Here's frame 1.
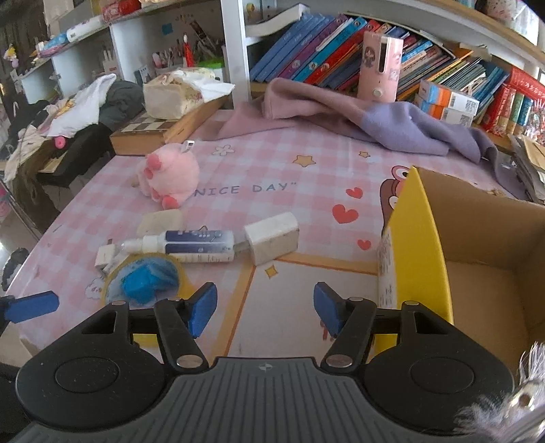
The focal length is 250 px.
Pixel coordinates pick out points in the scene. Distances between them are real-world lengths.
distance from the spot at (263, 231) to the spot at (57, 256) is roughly 30.8 cm
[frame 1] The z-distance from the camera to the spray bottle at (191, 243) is 24.0 cm.
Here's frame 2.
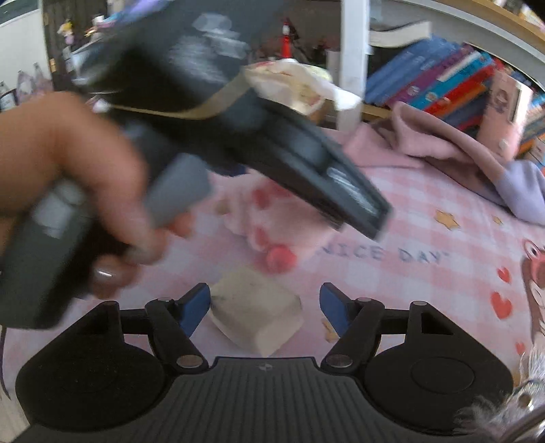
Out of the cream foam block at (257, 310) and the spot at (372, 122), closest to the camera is the cream foam block at (257, 310).
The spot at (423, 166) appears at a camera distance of 32.4 cm.
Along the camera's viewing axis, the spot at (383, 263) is 20.5 cm out.
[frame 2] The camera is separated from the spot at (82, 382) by 4.0 cm.
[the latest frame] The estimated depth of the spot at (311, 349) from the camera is 15.5 cm.
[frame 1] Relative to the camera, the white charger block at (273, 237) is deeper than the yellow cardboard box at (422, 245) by 9.4 cm.
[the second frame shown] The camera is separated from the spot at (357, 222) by 9.8 cm.
